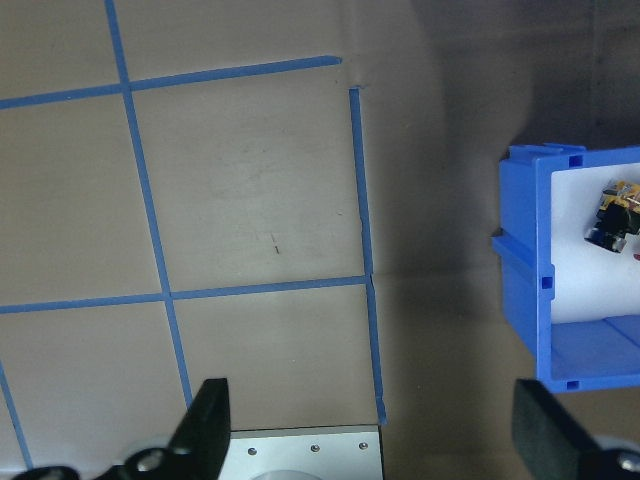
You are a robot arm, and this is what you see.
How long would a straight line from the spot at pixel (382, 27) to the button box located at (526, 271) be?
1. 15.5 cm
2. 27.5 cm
2
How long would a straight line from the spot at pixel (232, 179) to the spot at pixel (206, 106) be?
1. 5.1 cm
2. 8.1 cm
2
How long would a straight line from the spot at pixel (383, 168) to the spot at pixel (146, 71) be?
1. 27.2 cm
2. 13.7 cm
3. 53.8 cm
1
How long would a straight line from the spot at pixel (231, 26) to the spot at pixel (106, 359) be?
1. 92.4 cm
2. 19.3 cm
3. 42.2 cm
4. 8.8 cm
3
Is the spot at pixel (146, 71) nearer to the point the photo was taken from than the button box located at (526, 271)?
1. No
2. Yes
1
